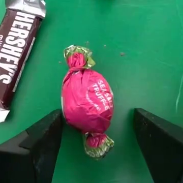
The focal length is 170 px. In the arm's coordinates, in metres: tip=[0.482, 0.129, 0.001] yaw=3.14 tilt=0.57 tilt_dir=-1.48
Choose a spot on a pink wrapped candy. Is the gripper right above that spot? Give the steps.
Pink wrapped candy: pixel (87, 107)
Going straight down, the gripper lands at: (97, 119)
Offset right in the image ≈ -0.006 m
Offset up in the image ≈ 0.005 m
Image right, in the arm's axes = (cos(yaw), sin(yaw)) = (cos(3.14), sin(3.14)) = (-1.000, 0.002)
Image up, in the arm's axes = (-sin(yaw), cos(yaw)) = (-0.002, -1.000)
Move = offset right × image right + offset up × image up = -0.006 × (-1.000, 0.002) + 0.005 × (-0.002, -1.000) = (0.006, -0.005) m
New position = tip + move = (0.482, 0.129) + (0.006, -0.005) = (0.488, 0.124) m
Length of the move = √(0.006² + (-0.005)²) = 0.008 m
Lined up (within 0.02 m)? 0.008 < 0.02, so yes
